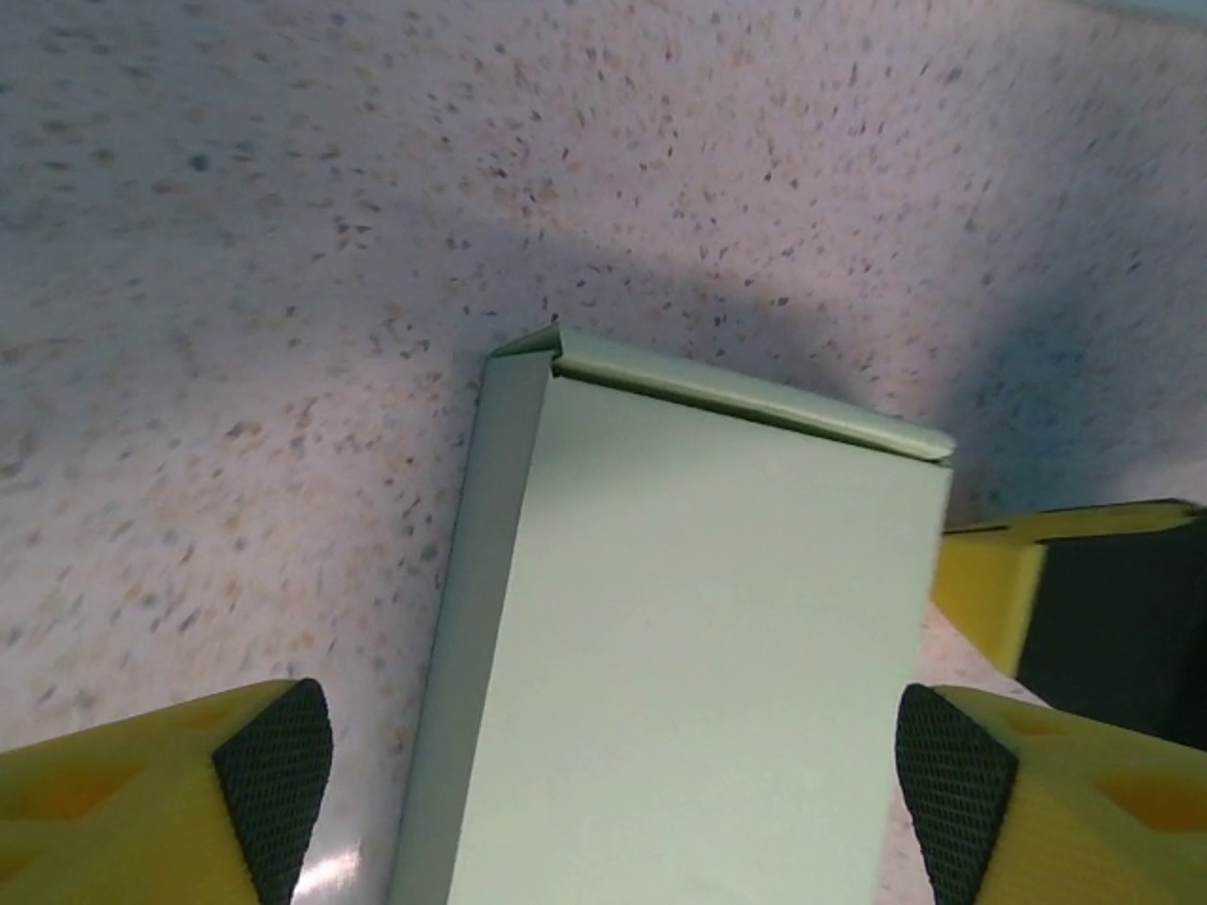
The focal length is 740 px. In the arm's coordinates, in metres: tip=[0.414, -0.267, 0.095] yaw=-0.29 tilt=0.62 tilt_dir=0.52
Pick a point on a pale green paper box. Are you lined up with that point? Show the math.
Pale green paper box: at (693, 545)
Spot straight below the gripper: (509, 633)
Offset right in the picture ≈ 0.038 m
Offset up in the picture ≈ 0.013 m
Picture right, in the arm's axes = (cos(yaw), sin(yaw)) = (cos(-0.29), sin(-0.29)) = (0.958, -0.286)
Picture up, in the arm's axes = (-sin(yaw), cos(yaw)) = (0.286, 0.958)
Move = offset right * picture right + offset up * picture up = 0.038 * (0.958, -0.286) + 0.013 * (0.286, 0.958) = (0.040, 0.002) m
Target = tip + move = (0.414, -0.267) + (0.040, 0.002) = (0.454, -0.265) m
Length of the move = sqrt(0.040^2 + 0.002^2) = 0.040 m
Lined up (within 0.02 m)? 0.040 >= 0.02, so no
